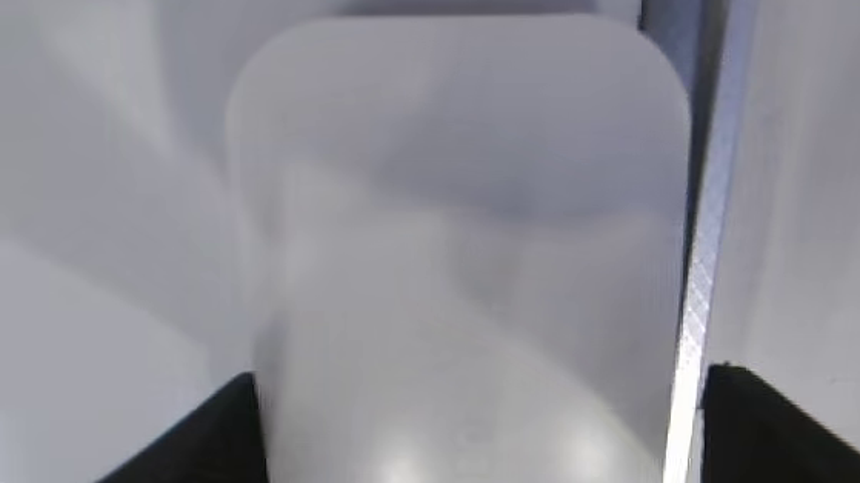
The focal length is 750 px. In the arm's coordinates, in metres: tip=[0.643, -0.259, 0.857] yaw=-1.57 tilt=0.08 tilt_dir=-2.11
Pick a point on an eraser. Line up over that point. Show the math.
Eraser: at (463, 317)
Where the gripper would land: (488, 416)
Gap right in the image ≈ -0.004 m
Gap up in the image ≈ 0.021 m
Image right, in the arm's axes = (cos(yaw), sin(yaw)) = (cos(-1.57), sin(-1.57)) = (0.001, -1.000)
Image up, in the arm's axes = (-sin(yaw), cos(yaw)) = (1.000, 0.001)
Move = gap right · image right + gap up · image up = -0.004 · (0.001, -1.000) + 0.021 · (1.000, 0.001) = (0.021, 0.004) m
Goal = tip + move = (0.643, -0.259) + (0.021, 0.004) = (0.664, -0.255) m
Length of the move = √(0.021² + 0.004²) = 0.021 m
Lined up already (within 0.02 m)? 0.021 ≥ 0.02, so no
